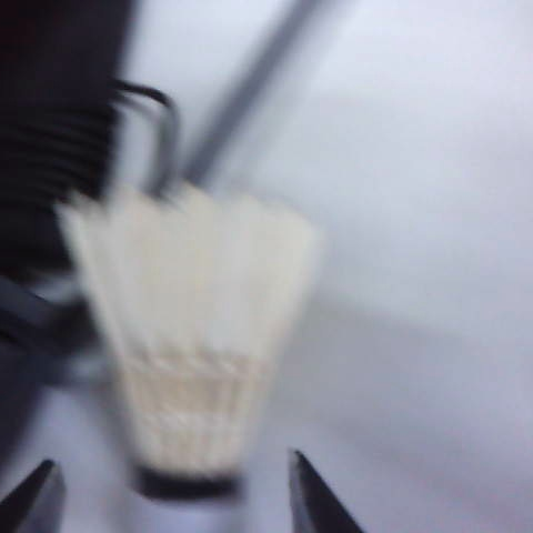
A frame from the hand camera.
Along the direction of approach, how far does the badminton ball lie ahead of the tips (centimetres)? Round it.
Approximately 3 cm.
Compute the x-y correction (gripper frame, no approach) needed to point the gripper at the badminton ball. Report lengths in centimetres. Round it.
Right by 0 cm, then up by 2 cm.
